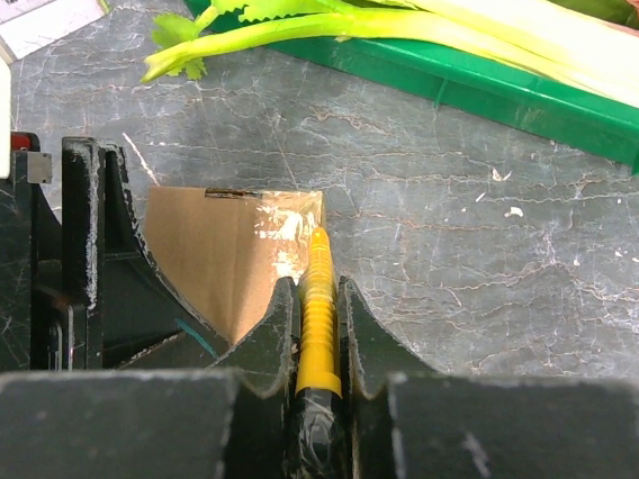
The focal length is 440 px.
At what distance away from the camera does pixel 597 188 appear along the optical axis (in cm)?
26.5

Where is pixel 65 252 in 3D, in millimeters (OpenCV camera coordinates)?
(-80, 4, 139)

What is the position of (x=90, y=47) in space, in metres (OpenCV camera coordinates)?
(-0.158, -0.133, 0.303)

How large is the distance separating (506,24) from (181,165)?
202mm

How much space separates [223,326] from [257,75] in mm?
170

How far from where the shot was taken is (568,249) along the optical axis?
260 millimetres

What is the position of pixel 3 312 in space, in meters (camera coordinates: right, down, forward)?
(-0.088, 0.020, 0.123)

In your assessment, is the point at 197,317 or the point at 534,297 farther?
the point at 534,297

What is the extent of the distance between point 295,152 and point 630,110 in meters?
0.182

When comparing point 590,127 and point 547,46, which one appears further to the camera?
point 590,127

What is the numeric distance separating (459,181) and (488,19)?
0.309ft

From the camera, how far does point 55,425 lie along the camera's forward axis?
3.3 centimetres

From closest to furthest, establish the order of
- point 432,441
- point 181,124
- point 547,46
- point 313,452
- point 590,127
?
point 432,441, point 313,452, point 547,46, point 590,127, point 181,124

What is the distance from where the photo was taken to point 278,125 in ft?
0.935

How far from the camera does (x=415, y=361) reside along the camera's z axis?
0.084 meters

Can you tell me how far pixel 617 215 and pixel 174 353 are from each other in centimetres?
26.1

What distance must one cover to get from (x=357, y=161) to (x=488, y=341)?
134mm

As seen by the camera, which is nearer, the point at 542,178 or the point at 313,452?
the point at 313,452

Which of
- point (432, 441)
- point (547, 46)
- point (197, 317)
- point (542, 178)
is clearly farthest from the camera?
point (542, 178)

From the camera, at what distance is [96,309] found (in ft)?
0.444

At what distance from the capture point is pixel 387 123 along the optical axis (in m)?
0.281

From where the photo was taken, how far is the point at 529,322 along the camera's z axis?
10.01 inches

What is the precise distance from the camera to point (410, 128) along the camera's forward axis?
279 millimetres
